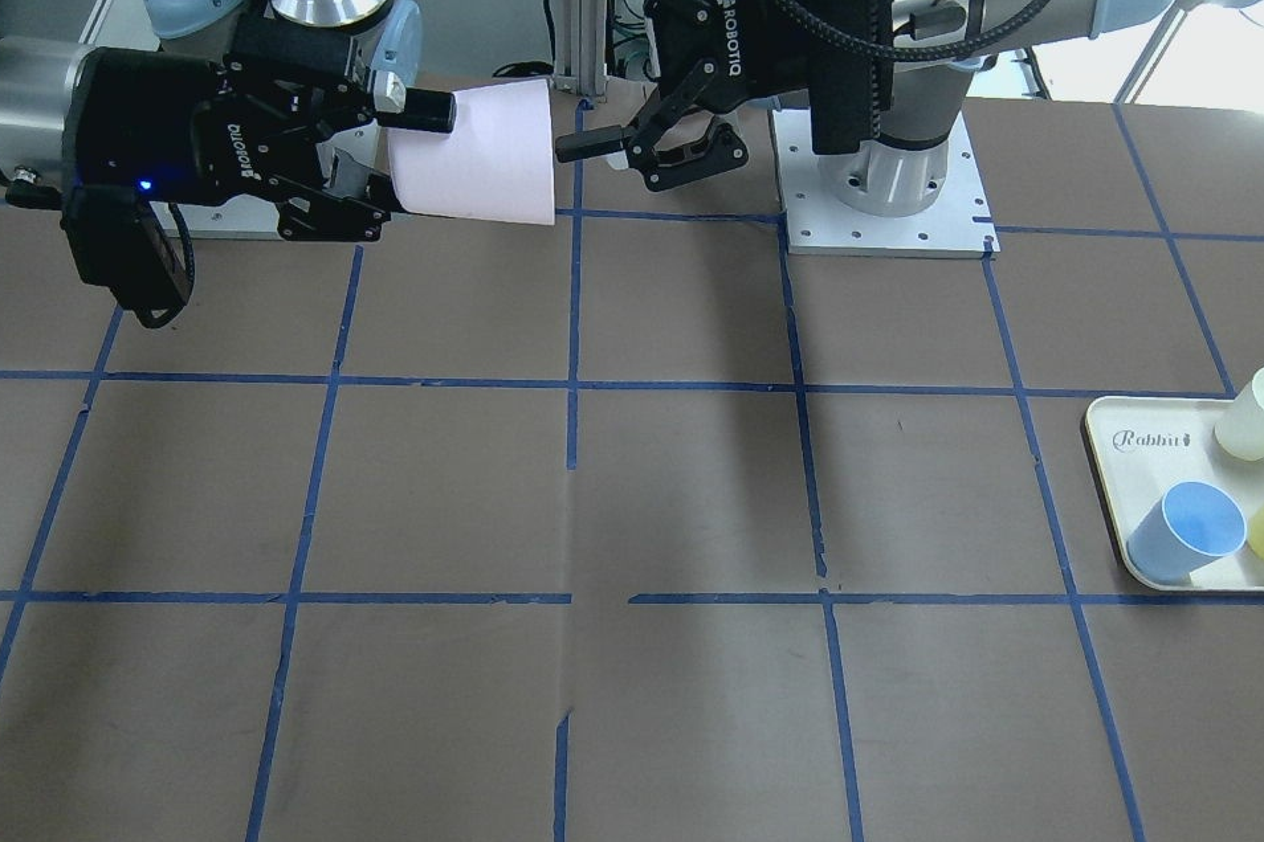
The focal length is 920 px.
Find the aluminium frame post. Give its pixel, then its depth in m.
(580, 3), 1.087 m
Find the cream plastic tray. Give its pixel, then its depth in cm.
(1145, 448), 96.1 cm
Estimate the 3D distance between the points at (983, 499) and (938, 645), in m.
0.169
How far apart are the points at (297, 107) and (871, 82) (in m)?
0.283
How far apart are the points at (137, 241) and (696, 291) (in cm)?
68.0
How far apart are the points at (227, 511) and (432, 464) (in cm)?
19.6
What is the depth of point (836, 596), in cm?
86.7
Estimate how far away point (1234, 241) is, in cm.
111.8
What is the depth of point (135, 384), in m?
0.945
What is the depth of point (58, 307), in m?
0.990
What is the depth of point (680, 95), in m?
0.484
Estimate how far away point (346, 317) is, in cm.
99.8
